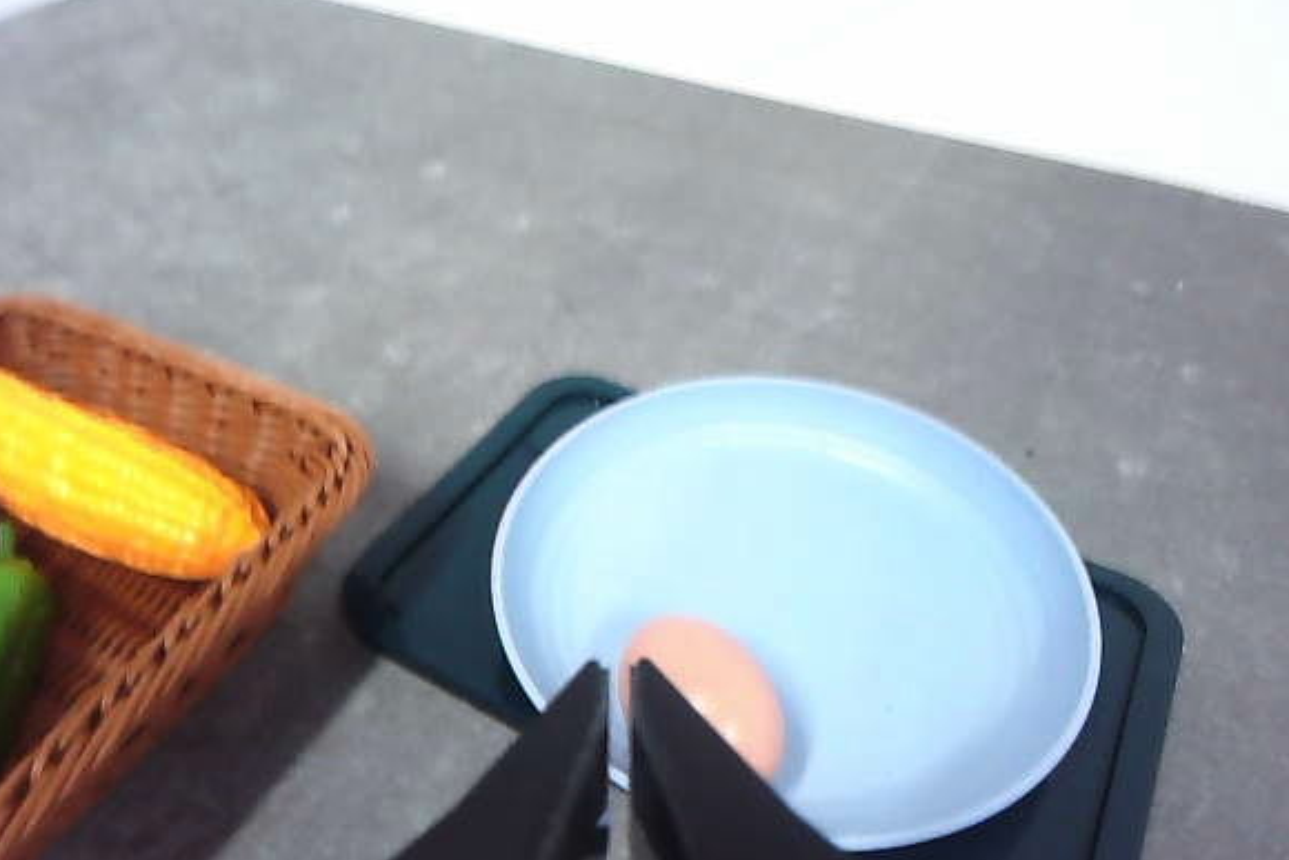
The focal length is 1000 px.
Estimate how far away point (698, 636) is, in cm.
30.0
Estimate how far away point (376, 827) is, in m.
0.30
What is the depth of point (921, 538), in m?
0.37
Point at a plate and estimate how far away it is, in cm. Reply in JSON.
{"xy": [910, 594], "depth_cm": 35.7}
